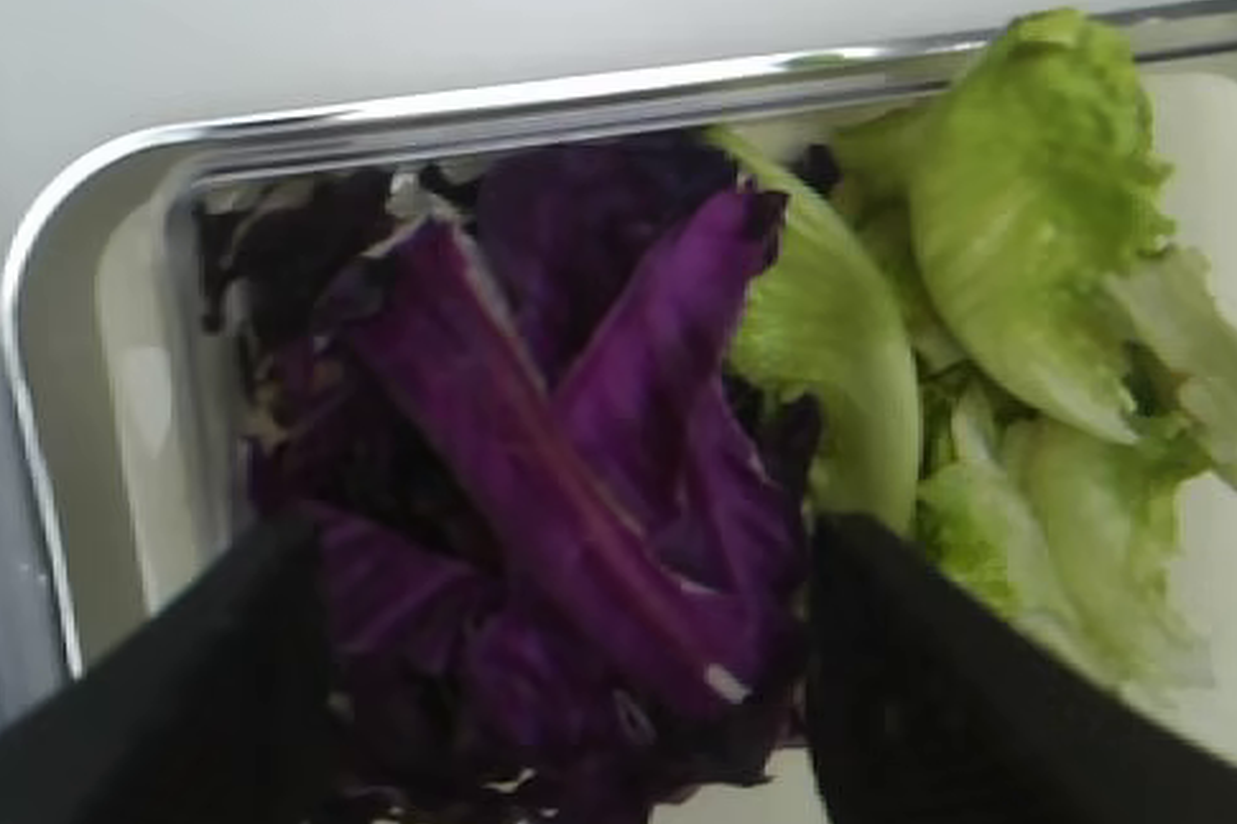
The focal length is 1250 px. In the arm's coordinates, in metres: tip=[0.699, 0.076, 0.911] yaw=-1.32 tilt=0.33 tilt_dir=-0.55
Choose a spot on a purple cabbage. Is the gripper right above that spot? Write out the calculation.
Purple cabbage: at (559, 404)
Spot straight below the gripper: (449, 432)
Gap right in the picture: about 0.018 m
Gap up in the picture: about 0.003 m
Picture right, in the arm's axes = (cos(yaw), sin(yaw)) = (cos(-1.32), sin(-1.32)) = (0.248, -0.969)
Picture up, in the arm's axes = (-sin(yaw), cos(yaw)) = (0.969, 0.248)
Move = gap right * picture right + gap up * picture up = 0.018 * (0.248, -0.969) + 0.003 * (0.969, 0.248) = (0.007, -0.017) m
New position = tip + move = (0.699, 0.076) + (0.007, -0.017) = (0.706, 0.059) m
Distance to move = sqrt(0.007^2 + (-0.017)^2) = 0.018 m
Lined up (within 0.02 m)? 0.018 < 0.02, so yes
